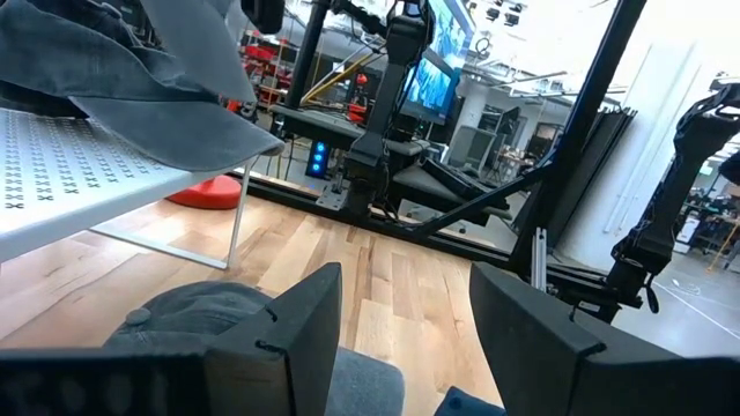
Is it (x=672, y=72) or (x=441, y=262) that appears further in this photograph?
(x=672, y=72)

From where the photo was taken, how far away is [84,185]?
21.8 centimetres

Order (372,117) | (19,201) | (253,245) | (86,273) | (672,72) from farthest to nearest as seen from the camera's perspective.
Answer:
1. (672,72)
2. (372,117)
3. (253,245)
4. (86,273)
5. (19,201)

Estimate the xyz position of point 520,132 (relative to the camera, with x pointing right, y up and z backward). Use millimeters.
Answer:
(1516, 823, -3832)

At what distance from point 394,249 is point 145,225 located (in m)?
0.407

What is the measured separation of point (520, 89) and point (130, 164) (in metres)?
4.179

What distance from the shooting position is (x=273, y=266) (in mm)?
525

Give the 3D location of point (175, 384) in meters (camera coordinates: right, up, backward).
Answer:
(-0.019, -0.017, -0.036)

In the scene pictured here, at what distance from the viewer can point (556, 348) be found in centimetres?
6.4

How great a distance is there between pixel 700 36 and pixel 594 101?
11.498 feet

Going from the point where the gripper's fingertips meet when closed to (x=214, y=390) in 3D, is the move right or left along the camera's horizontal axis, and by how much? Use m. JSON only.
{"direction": "left", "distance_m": 0.027}

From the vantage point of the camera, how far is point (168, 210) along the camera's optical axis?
1.995 feet

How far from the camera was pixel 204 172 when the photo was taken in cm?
30.3

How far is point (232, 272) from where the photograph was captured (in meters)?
0.484

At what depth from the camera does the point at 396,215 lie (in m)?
0.816

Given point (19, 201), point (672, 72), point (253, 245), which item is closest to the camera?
point (19, 201)

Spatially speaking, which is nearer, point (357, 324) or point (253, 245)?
point (357, 324)

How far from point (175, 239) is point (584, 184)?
385.2cm

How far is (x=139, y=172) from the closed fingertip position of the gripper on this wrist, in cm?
23.5

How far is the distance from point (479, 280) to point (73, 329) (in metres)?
0.377

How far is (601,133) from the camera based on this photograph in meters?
3.425

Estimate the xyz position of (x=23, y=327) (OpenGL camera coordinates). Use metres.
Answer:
(-0.295, -0.097, -0.313)

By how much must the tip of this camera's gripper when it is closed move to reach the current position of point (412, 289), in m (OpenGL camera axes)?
(0.049, -0.097, -0.455)

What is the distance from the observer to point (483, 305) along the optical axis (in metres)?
0.095

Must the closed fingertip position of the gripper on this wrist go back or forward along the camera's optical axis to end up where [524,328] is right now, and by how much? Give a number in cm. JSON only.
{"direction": "back", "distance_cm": 3.5}

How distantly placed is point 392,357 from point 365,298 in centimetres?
11.3

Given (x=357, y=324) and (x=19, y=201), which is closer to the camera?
(x=19, y=201)
